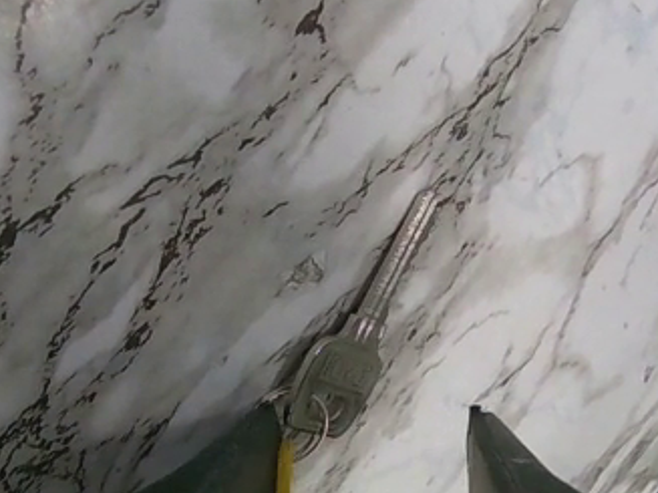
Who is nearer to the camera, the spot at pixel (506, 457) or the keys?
spot at pixel (506, 457)
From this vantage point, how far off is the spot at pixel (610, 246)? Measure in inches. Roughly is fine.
9
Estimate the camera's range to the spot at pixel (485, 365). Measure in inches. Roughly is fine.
8
